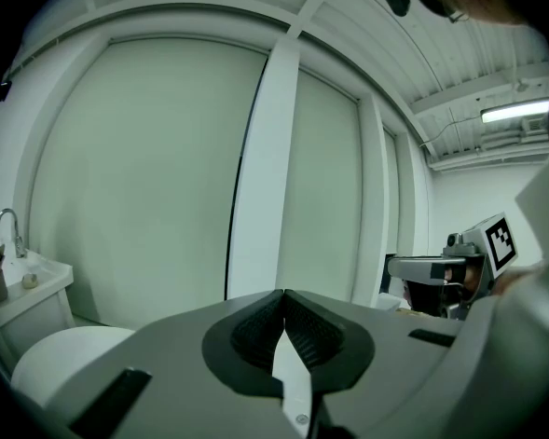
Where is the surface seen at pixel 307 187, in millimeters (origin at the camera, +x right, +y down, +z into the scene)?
(213, -209, 895)

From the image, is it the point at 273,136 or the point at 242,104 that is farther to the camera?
the point at 242,104

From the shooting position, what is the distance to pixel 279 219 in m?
0.644

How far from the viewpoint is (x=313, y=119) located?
36.31 inches

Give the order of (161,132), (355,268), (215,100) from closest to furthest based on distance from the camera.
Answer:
(161,132), (215,100), (355,268)

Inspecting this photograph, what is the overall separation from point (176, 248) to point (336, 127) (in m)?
1.436

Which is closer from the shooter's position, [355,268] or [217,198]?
[217,198]

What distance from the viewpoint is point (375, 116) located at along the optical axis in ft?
3.205

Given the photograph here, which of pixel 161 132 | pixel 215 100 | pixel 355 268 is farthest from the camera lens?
pixel 355 268

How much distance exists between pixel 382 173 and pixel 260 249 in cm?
112.5

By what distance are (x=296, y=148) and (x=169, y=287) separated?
3.635ft

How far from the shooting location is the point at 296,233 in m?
0.867

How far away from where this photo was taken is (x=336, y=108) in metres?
1.024

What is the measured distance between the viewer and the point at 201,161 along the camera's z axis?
659 mm

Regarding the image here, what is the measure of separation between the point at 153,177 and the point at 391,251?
2.221 meters

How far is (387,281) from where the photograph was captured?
141.2 cm

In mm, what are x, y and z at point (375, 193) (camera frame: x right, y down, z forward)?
(830, -217, 997)

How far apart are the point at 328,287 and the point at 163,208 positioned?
1179 mm

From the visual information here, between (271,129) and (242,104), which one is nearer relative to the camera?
(271,129)

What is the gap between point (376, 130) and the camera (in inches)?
38.67

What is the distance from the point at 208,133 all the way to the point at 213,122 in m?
0.081

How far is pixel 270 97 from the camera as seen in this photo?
2.037 feet

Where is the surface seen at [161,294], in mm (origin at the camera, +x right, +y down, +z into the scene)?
(-590, 387, 575)
